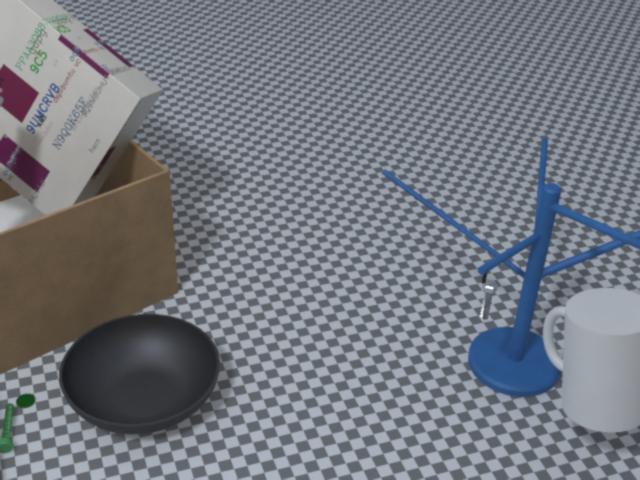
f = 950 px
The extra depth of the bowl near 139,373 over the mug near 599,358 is 17.6cm.
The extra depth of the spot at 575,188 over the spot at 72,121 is 31.3cm.
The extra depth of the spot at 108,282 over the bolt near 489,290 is 14.7cm.
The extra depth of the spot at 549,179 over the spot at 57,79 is 34.0cm.
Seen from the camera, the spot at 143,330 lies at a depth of 102.3cm.
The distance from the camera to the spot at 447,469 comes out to 92.1cm.
